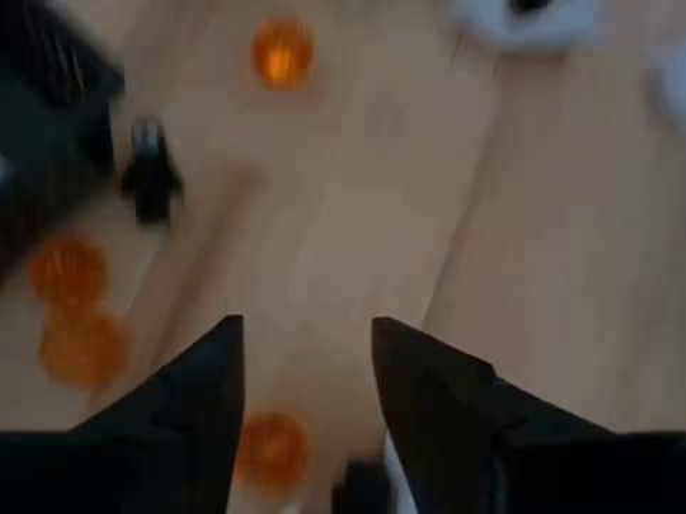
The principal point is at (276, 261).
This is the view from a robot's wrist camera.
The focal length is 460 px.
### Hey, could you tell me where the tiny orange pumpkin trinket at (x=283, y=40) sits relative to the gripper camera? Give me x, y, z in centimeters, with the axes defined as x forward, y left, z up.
[17.5, -0.3, 8.4]

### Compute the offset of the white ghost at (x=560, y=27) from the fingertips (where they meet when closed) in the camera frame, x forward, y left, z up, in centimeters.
[6.8, -10.0, 11.0]

